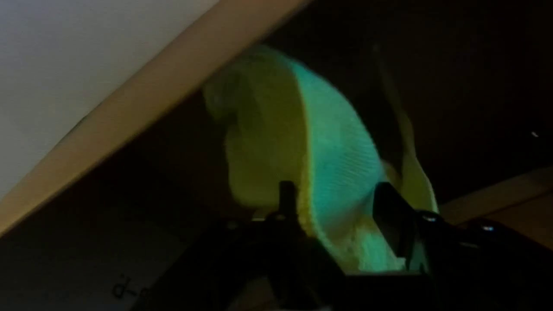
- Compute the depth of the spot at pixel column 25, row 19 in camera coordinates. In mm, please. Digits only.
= 349
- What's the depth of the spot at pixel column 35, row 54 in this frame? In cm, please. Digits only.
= 37.3
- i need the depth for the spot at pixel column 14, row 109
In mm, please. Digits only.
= 422
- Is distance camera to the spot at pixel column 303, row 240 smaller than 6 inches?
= yes
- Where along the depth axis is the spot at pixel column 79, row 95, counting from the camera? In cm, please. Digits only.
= 40.5
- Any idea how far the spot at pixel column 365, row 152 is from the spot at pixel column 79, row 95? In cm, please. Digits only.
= 39.2
